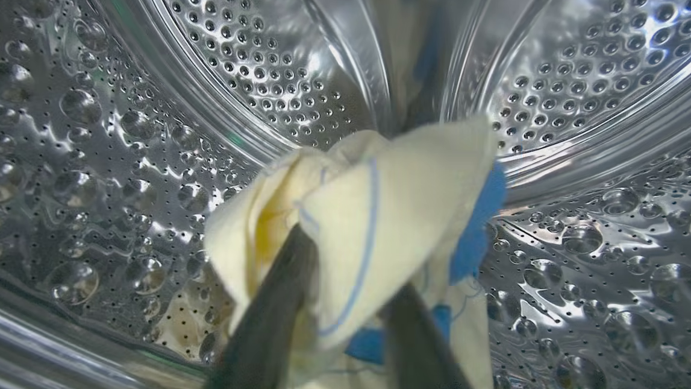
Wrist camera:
- What's the 3D distance the spot at pixel (502, 25) to the spot at pixel (52, 109)? No need to be exact.
- 314 millimetres
- How far is the spot at pixel (277, 139) from where the picture was taken? No need to be exact.
- 308 millimetres
- Identify the one closer to the camera: the spot at pixel (52, 109) or the steel drum at (254, 67).
- The spot at pixel (52, 109)
- nearer the camera? the spot at pixel (423, 25) or the spot at pixel (203, 131)
- The spot at pixel (423, 25)
